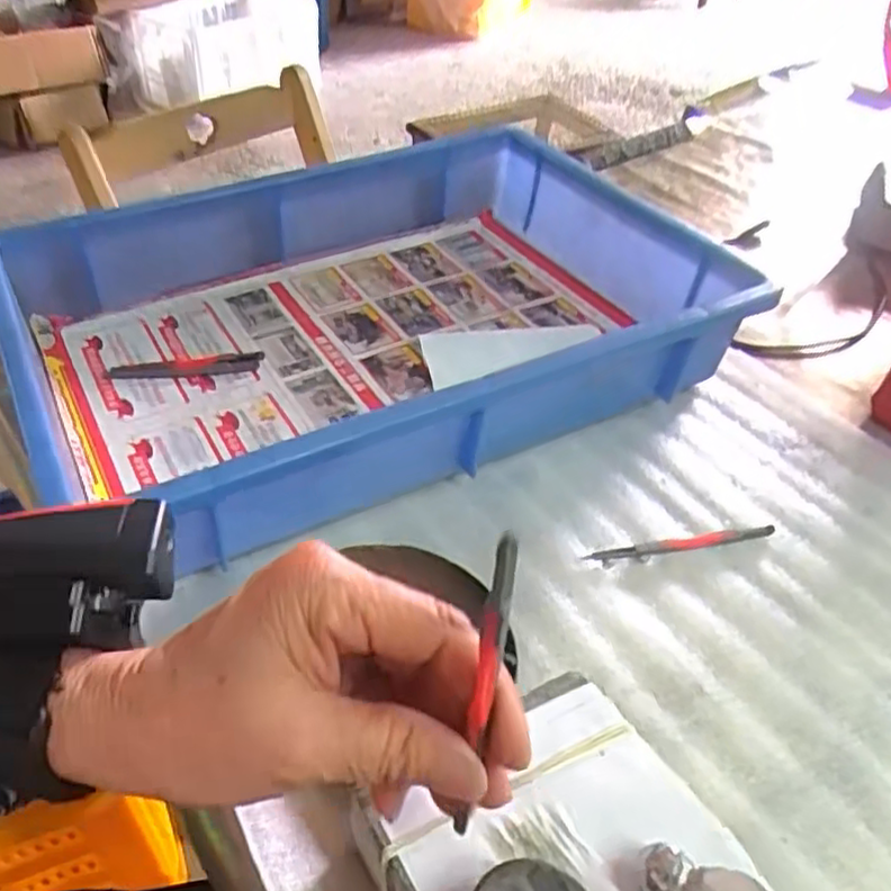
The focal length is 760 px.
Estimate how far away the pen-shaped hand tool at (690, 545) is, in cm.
39.5
